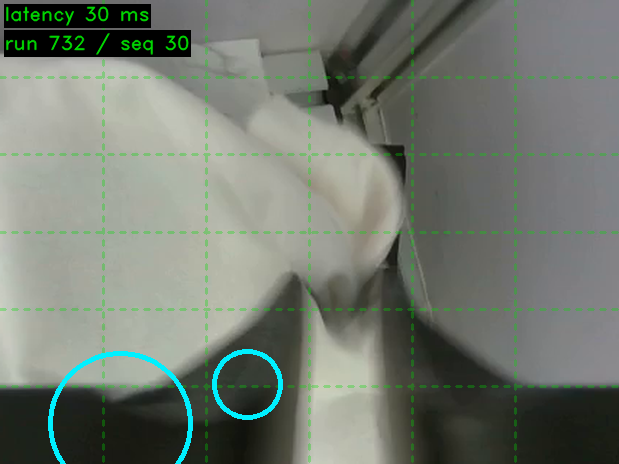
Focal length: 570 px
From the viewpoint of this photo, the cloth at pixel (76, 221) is 199 millimetres away.
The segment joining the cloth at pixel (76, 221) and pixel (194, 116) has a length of 55 millimetres.
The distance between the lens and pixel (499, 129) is 213 millimetres.
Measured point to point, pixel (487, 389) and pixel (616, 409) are 44 millimetres apart.
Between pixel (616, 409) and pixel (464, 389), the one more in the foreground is pixel (616, 409).
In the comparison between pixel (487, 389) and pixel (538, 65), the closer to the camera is pixel (487, 389).
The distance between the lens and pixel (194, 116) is 189 millimetres.
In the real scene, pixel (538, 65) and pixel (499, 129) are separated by 33 millimetres, point to point.
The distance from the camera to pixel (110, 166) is 200 millimetres.
